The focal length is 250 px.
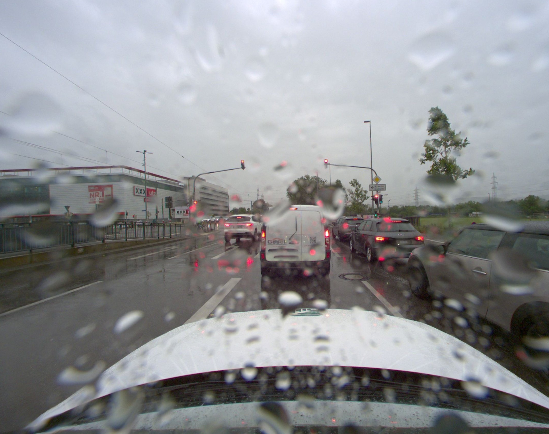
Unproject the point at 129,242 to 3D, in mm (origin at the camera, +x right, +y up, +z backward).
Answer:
(-6979, -1223, -12931)

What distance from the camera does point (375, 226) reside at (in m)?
7.25

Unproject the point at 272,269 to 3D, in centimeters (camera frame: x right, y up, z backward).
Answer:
(0, -119, -579)

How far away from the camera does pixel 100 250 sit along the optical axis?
11.2 meters

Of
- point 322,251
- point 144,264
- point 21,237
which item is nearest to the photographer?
point 322,251

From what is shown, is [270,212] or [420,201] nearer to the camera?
[270,212]

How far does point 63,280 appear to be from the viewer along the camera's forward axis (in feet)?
31.4

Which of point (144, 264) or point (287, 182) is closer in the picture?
point (287, 182)

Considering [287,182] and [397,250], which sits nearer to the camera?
[287,182]

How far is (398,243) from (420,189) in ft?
55.2

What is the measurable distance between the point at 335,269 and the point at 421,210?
18.8m

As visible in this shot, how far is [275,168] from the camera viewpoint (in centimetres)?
594

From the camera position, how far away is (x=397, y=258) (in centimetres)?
701

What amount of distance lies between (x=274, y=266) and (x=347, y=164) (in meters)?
19.2

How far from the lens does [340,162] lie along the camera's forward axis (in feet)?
74.8

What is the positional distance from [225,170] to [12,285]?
17278 millimetres

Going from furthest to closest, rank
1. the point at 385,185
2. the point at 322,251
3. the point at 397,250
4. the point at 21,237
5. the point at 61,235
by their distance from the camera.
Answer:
the point at 385,185 > the point at 61,235 > the point at 21,237 > the point at 397,250 > the point at 322,251

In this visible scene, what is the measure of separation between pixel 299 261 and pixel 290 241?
1.65ft

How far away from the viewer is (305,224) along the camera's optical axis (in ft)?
19.2

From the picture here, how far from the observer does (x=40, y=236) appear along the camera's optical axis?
899 centimetres

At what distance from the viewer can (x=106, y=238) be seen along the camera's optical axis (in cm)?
1176

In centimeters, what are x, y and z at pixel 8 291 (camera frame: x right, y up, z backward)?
(-751, -209, -793)

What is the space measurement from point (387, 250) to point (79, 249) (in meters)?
11.1
